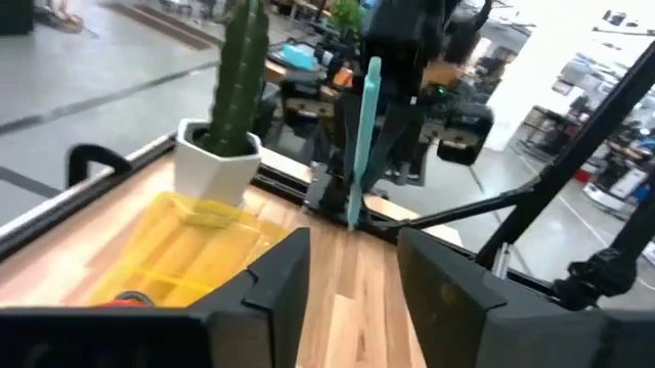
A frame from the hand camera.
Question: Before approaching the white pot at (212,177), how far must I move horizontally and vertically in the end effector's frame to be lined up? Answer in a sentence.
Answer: In the end effector's frame, pointing the fingers straight at the white pot at (212,177) calls for a shift of 19.0 centimetres to the left and 10.3 centimetres down.

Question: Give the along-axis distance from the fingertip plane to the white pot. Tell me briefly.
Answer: The white pot: 38.2 centimetres.

